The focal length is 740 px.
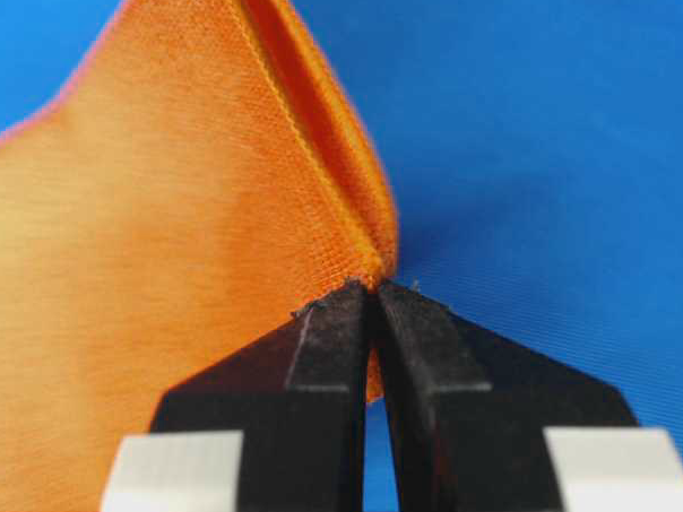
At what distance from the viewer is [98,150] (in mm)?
266

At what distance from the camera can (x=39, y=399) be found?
235 mm

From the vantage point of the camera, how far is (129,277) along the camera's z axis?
0.808 ft

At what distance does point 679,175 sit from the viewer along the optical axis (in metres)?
0.266

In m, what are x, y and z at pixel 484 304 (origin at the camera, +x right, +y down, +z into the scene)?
(0.050, 0.017, 0.259)

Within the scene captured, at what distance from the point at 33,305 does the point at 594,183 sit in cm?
20.2

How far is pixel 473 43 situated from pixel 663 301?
12.1 centimetres

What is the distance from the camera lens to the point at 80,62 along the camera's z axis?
29.8cm

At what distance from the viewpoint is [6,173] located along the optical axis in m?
0.271

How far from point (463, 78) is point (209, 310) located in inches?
5.22

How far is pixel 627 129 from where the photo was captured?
0.273 meters

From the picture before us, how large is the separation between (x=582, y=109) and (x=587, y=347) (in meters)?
0.091

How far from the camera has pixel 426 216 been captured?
270mm

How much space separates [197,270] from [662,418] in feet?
0.524

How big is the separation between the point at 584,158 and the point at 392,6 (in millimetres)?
98

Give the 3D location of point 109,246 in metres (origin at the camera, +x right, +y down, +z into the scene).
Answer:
(-0.079, -0.003, 0.252)

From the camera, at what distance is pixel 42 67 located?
29.8 centimetres

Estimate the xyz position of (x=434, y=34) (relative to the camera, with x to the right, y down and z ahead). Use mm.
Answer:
(37, -88, 292)
